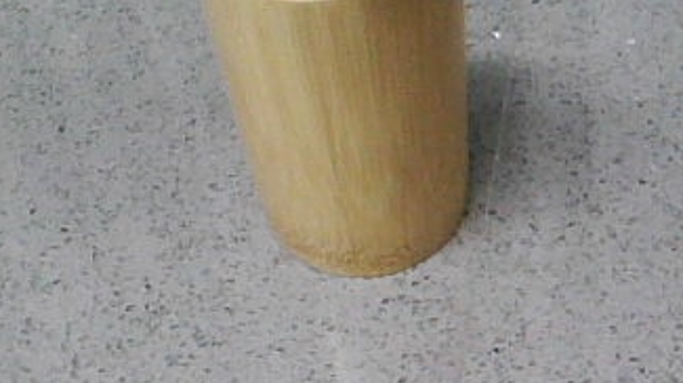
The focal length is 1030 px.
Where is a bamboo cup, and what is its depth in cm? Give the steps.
Position in the image: (345, 68)
Opposite edges: (220, 54), (464, 48)
Size in pixels = √((464 − 220)² + (54 − 48)²) = 244 px
True size ≈ 7.5 cm
Depth = focal length × true size ÷ size in pixels = 1030 × 7.5 ÷ 244 = 31.7 cm
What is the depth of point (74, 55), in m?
0.446
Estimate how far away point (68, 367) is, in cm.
36.0
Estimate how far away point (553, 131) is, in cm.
42.5
